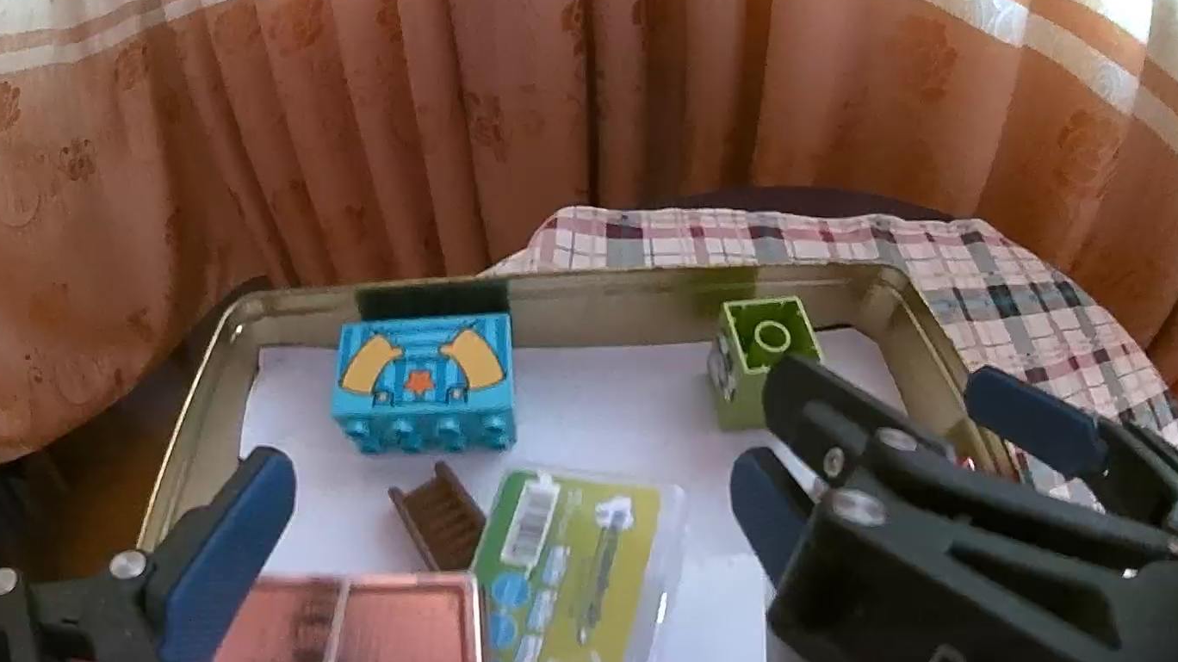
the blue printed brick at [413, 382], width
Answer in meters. around 0.06 m
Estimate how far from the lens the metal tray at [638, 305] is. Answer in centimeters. around 20 cm
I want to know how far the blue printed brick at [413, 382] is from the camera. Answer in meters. around 0.17 m
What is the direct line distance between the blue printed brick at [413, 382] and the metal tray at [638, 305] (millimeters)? around 91 mm
